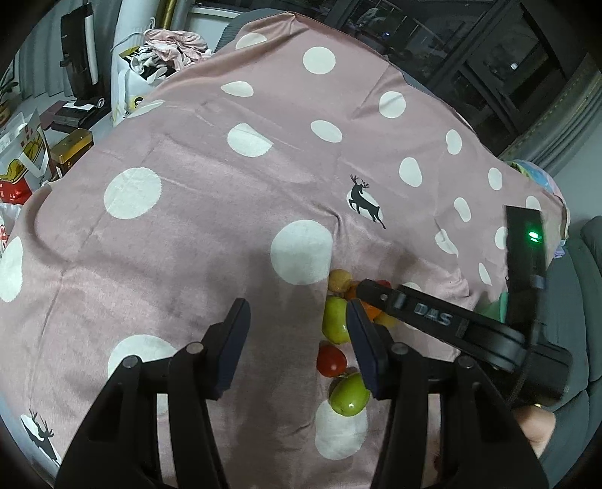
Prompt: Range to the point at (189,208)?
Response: Roughly 21.3 centimetres from the viewpoint.

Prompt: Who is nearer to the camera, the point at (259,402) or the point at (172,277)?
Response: Closer: the point at (259,402)

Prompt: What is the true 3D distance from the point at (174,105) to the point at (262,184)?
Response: 21.8 centimetres

